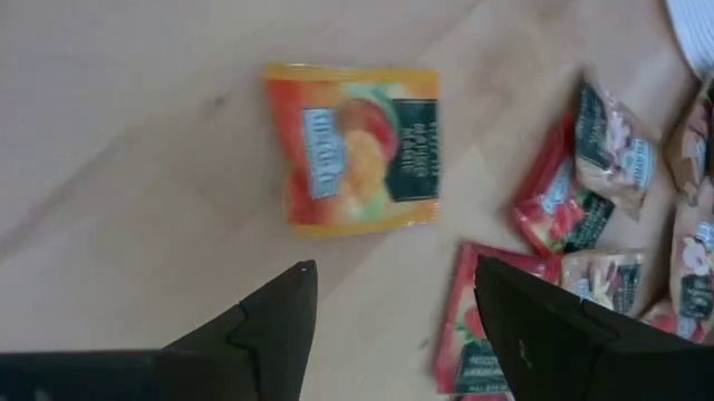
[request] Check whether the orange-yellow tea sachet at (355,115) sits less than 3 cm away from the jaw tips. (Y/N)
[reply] N
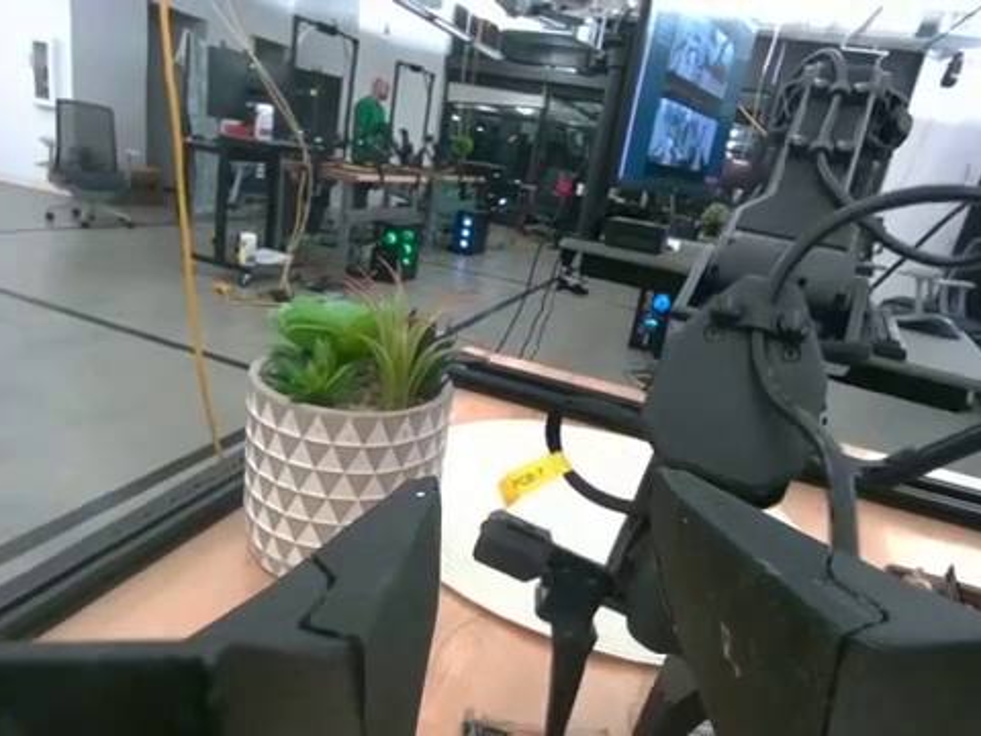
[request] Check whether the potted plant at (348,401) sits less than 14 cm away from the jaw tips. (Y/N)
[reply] N
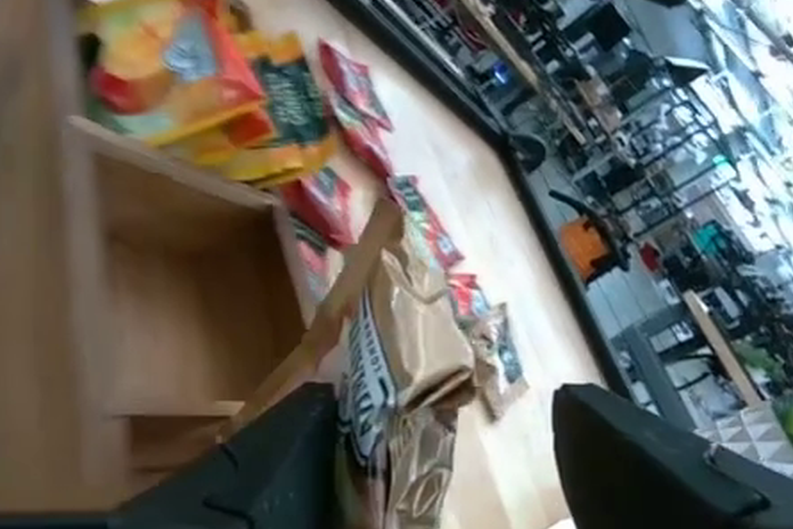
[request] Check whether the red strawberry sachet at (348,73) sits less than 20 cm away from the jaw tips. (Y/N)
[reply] N
